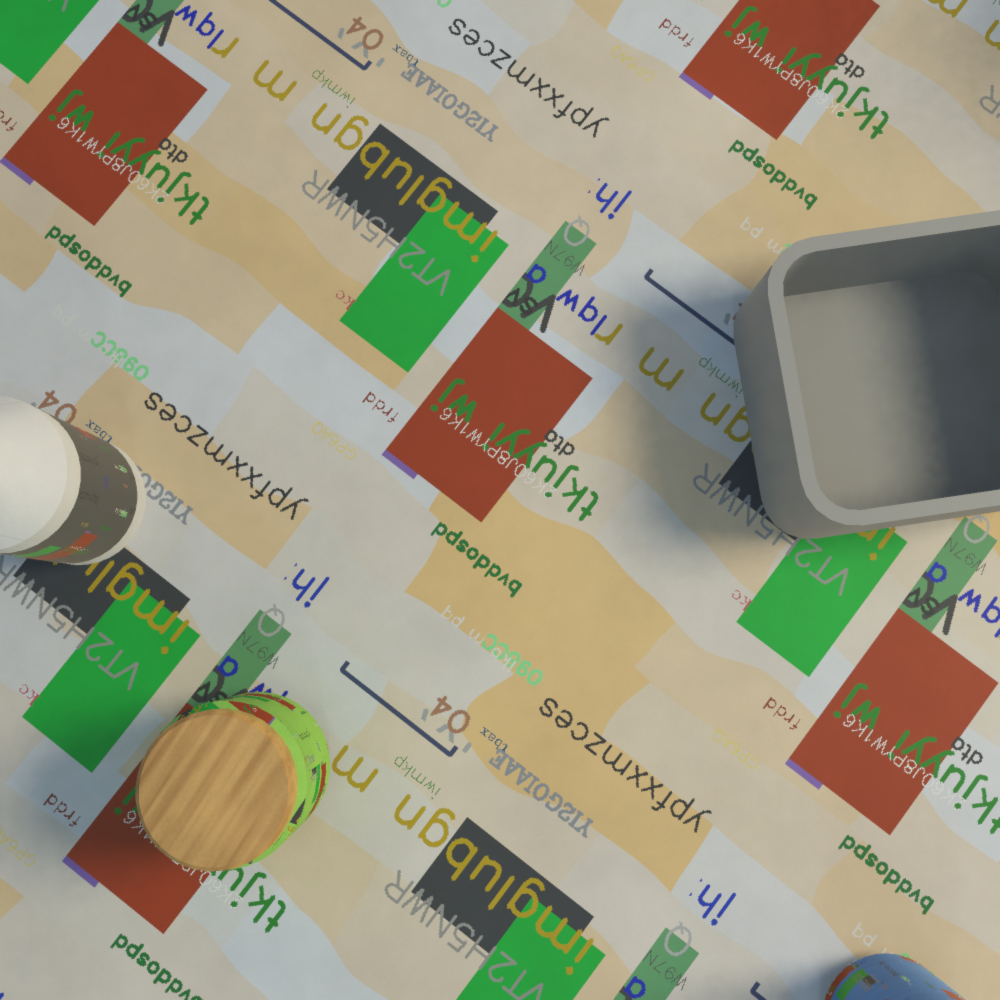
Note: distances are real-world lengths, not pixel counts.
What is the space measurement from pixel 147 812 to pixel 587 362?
316mm

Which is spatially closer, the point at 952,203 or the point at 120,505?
the point at 120,505

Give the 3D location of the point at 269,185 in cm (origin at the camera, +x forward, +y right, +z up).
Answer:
(64.8, -12.7, 17.3)

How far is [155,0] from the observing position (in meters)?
0.659

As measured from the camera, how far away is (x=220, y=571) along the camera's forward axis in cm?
62.5

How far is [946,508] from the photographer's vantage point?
1.794 ft

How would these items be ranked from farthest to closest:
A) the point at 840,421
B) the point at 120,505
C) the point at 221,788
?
the point at 840,421 → the point at 120,505 → the point at 221,788

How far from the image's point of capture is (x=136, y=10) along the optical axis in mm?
659

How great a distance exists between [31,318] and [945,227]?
47.4 cm

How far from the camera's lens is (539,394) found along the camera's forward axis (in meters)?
0.636

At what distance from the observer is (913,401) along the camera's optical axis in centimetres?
63.3

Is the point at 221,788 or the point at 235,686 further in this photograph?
the point at 235,686

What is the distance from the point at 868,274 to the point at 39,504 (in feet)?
1.390

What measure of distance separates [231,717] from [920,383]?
0.396m

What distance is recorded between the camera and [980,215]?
22.12 inches

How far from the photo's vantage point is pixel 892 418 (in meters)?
0.632

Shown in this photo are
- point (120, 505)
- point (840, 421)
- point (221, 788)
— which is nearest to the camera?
point (221, 788)

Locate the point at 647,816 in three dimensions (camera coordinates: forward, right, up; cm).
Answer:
(61.2, 7.7, -16.4)

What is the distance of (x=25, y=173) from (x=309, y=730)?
34.4 cm

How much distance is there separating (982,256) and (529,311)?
23.8 centimetres

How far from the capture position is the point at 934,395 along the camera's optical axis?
2.077 ft

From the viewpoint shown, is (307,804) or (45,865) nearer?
(307,804)

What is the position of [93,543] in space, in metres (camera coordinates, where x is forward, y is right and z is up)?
(0.582, -0.201, -0.021)
